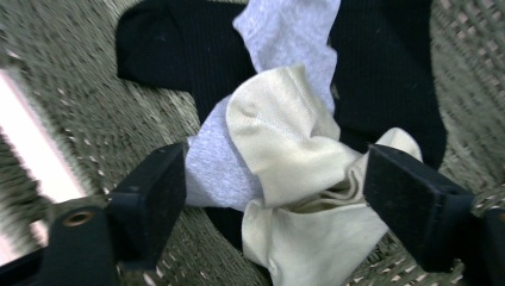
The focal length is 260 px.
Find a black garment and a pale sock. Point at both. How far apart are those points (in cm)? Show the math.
Black garment: at (379, 35), depth ~ 18.6 cm
Pale sock: at (282, 28), depth ~ 16.8 cm
Offset across the image ~ 7.3 cm
Depth offset = 18.6 - 16.8 = 1.8 cm
Total distance = sqrt(offset across the image**2 + depth offset**2) = sqrt(7.3**2 + 1.8**2) = 7.5 cm
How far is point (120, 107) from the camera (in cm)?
20.2
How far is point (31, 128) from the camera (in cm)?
12.1
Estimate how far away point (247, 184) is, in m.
0.174
